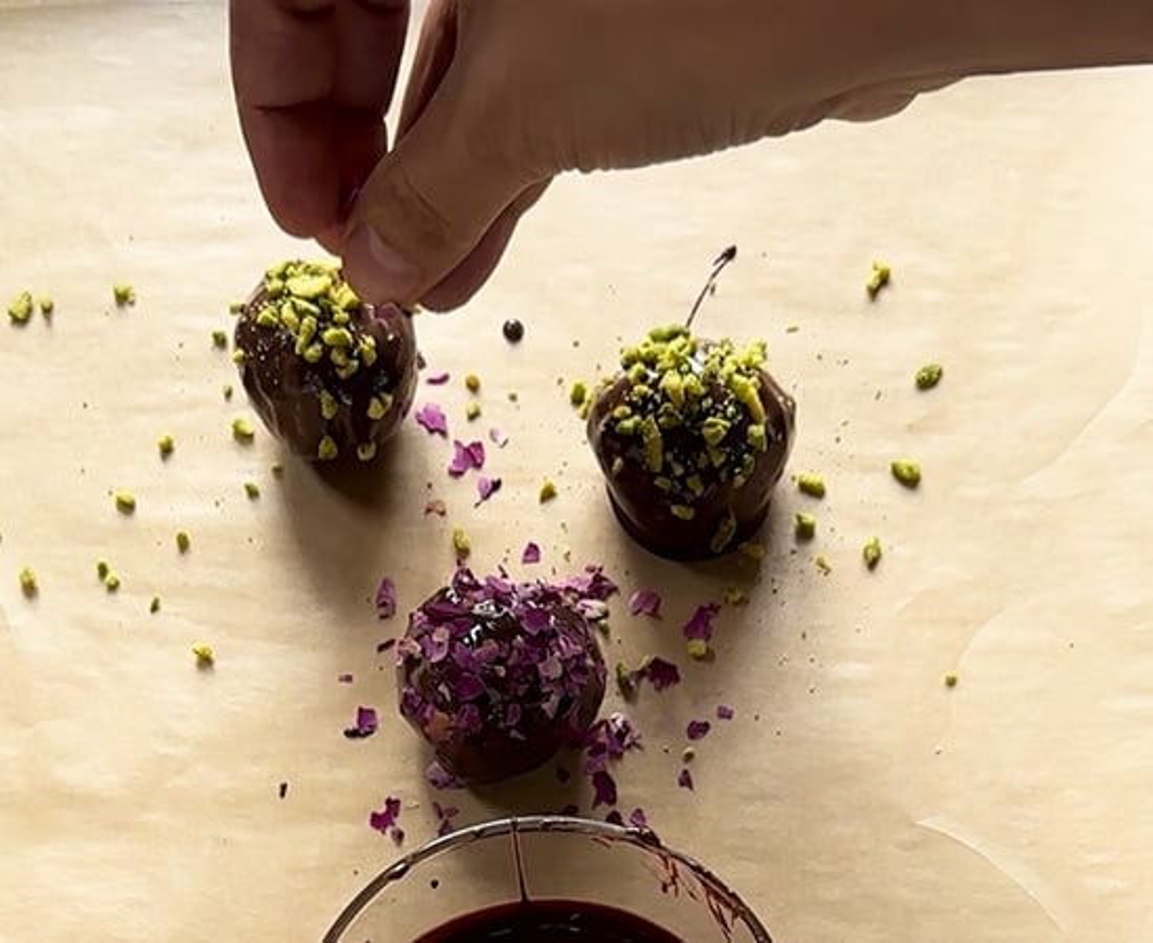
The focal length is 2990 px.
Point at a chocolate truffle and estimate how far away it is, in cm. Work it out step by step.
Pixel: (690, 443)
Edges: (686, 327), (692, 558)
Span in the image = sqrt((692 - 686)^2 + (558 - 327)^2) = 231 px
Actual span ≈ 3.5 cm
Distance = focal length * actual span / span in the image = 2990 * 3.5 / 231 = 45.3 cm
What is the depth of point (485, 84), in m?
0.37
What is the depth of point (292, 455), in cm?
47.9
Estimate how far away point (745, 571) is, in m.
0.47
